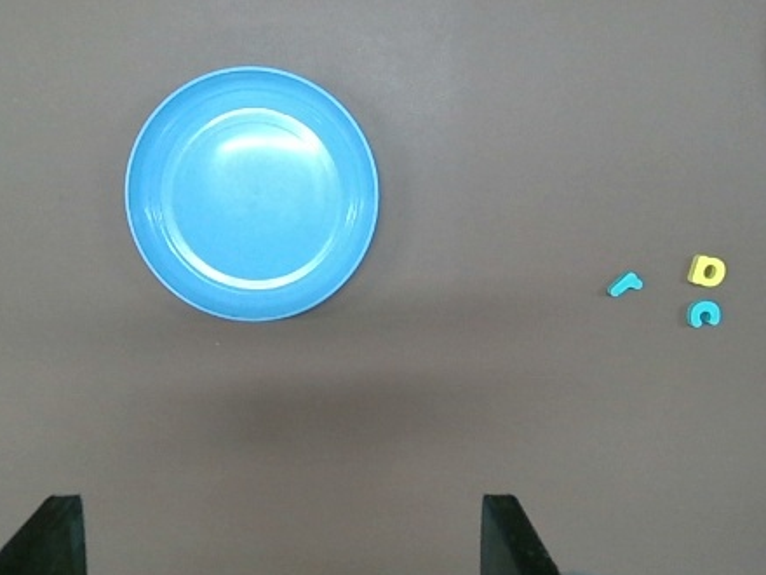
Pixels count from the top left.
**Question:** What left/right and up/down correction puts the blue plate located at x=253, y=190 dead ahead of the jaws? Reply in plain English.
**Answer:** Approximately 0.050 metres to the left and 0.080 metres up.

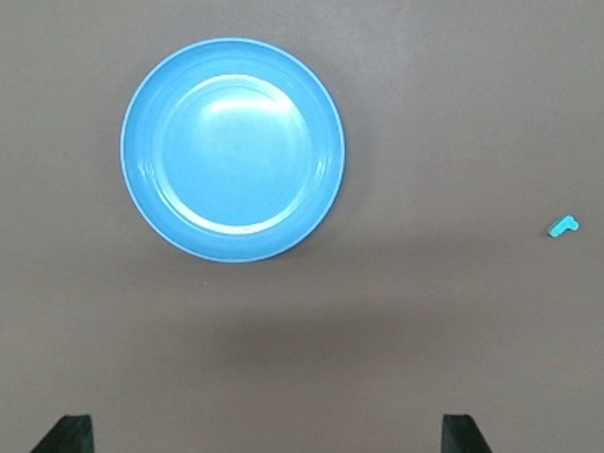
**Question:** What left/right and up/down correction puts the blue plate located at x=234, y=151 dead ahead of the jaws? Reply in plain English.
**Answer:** Approximately 0.057 metres to the left and 0.077 metres up.

